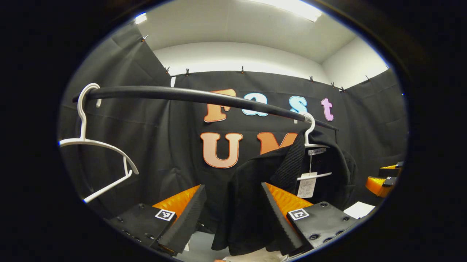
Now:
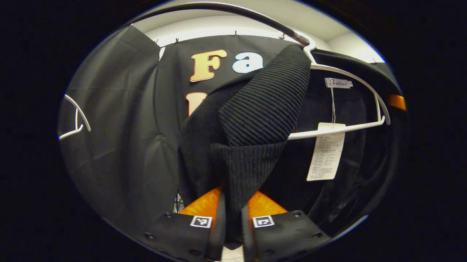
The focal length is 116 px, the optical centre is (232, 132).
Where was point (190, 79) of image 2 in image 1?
[204, 119]
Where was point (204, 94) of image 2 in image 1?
[217, 135]
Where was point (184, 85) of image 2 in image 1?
[198, 124]
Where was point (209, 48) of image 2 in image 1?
[219, 86]
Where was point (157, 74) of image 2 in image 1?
[170, 109]
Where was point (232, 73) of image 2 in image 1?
[242, 115]
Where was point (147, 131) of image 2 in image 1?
[163, 164]
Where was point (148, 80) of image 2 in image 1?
[163, 114]
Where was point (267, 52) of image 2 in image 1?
[271, 92]
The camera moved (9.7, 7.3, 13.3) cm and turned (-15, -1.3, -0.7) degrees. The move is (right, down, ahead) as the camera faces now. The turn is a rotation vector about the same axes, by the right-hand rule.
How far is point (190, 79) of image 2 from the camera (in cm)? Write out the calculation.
In image 1: (204, 119)
Lens distortion: too large to triangulate
Depth by eye ≈ 71.9 cm
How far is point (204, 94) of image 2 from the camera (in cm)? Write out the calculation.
In image 1: (217, 135)
Lens distortion: too large to triangulate
Depth by eye ≈ 71.0 cm
